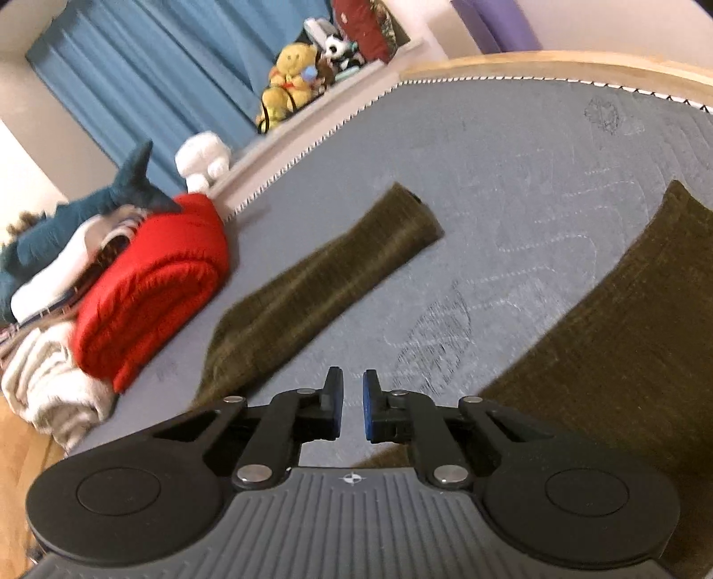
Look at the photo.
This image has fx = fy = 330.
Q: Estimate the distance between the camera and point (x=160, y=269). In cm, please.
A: 73.7
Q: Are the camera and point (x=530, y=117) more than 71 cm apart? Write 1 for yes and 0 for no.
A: 0
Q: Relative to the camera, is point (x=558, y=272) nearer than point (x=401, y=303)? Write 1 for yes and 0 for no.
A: 1
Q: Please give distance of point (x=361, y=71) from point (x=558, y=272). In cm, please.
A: 118.2
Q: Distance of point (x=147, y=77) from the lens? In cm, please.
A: 129.9
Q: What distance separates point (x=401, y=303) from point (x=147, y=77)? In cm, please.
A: 196.8
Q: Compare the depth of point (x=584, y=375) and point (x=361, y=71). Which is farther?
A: point (x=361, y=71)
